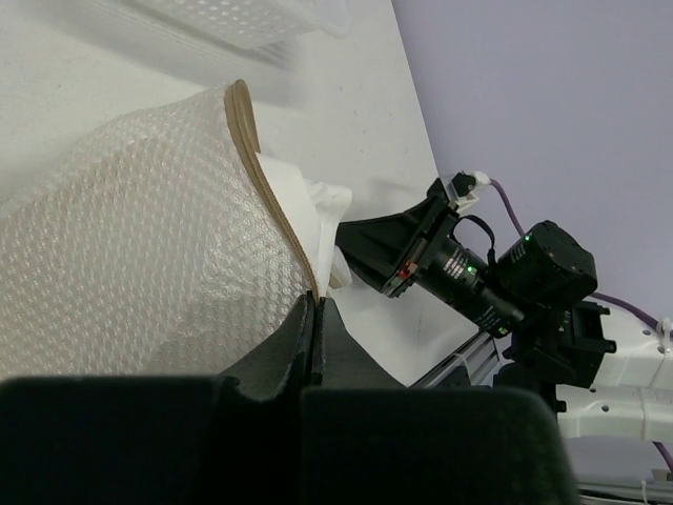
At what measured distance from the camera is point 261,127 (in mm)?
405

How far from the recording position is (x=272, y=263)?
0.568ft

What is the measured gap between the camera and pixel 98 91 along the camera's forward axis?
0.913ft

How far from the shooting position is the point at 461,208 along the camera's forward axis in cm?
44.2

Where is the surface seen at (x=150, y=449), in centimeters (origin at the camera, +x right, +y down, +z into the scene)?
(-1.4, 1.5, 3.0)

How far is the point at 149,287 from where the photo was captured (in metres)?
0.184

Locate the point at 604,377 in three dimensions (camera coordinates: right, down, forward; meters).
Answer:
(0.251, 0.114, 0.379)

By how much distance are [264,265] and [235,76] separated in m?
0.288

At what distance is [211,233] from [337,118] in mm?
390

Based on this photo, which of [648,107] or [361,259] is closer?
[361,259]

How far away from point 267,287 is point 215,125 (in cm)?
8.0

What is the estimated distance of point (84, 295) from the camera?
190 millimetres

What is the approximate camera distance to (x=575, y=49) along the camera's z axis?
682 millimetres

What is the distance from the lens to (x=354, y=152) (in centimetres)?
54.4

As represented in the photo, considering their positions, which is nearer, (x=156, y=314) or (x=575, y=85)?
(x=156, y=314)

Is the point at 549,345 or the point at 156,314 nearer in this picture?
the point at 156,314

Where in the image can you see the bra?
(317, 208)

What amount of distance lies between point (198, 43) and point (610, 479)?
89.2 cm
